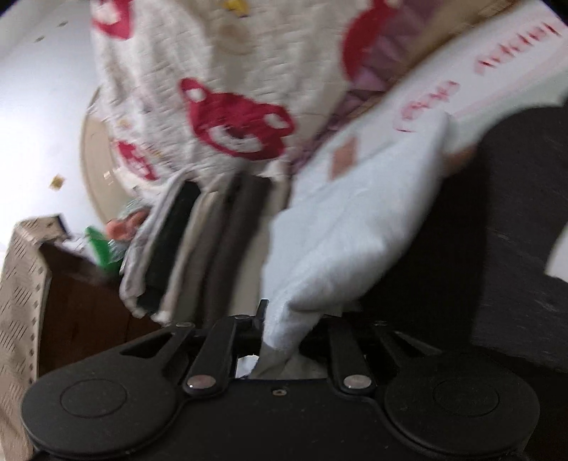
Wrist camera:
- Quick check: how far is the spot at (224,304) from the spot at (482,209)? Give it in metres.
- About 0.391 metres apart.
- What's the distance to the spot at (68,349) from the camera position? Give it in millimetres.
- Roughly 601 millimetres from the viewpoint.
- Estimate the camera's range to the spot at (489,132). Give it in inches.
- 5.8 inches from the camera.
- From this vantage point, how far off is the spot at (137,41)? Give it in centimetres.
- Depth: 31.0 centimetres.
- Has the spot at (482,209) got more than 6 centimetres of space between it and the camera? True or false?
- True
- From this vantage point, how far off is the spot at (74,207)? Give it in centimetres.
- Around 112.1 centimetres.
